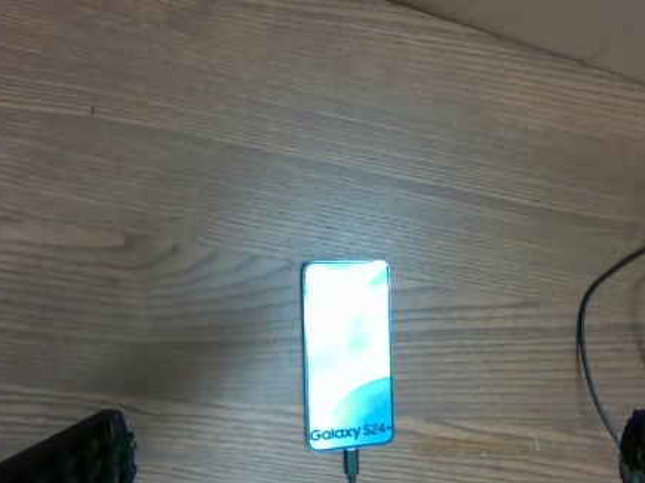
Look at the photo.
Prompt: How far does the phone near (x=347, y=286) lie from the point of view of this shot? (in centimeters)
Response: 41 centimeters

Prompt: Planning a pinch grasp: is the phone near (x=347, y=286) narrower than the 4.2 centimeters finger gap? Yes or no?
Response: No

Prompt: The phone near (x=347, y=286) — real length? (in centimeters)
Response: 16 centimeters

